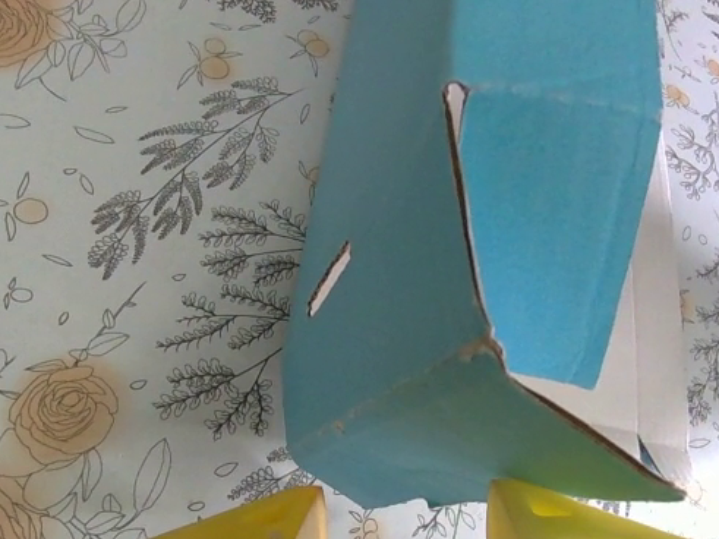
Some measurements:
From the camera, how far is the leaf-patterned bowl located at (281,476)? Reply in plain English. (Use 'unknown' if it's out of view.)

unknown

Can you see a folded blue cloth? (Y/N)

N.

